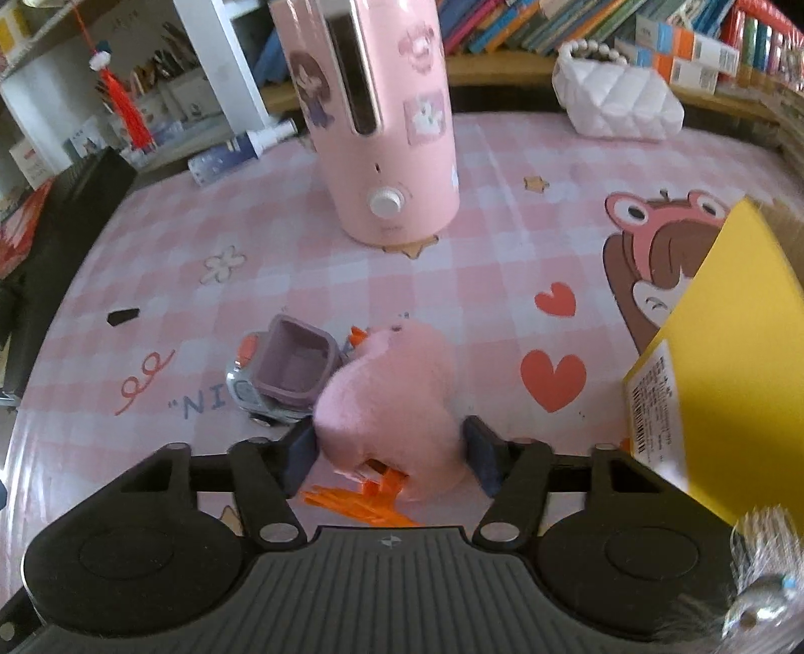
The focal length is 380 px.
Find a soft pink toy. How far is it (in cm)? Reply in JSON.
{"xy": [383, 409], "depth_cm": 11.5}
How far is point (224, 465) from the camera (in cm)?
8.1
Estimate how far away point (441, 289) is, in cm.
21.2
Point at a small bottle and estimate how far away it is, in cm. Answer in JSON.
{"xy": [213, 164], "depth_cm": 32.2}
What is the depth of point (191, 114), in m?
0.446
